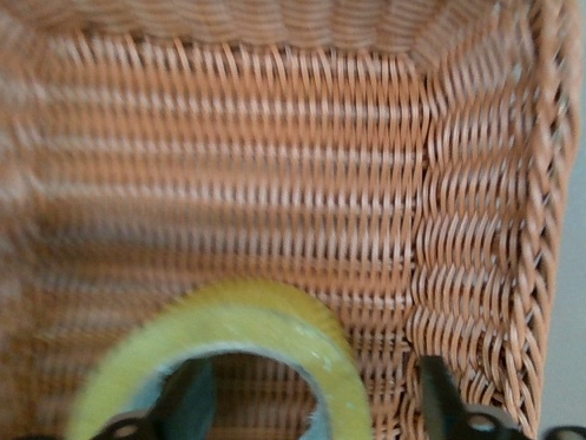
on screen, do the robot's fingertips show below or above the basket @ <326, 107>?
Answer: below
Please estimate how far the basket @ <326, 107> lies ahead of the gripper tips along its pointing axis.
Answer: ~55mm
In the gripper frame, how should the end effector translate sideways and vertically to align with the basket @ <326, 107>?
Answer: right 2mm, up 99mm
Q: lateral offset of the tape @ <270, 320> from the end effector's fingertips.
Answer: left 15mm
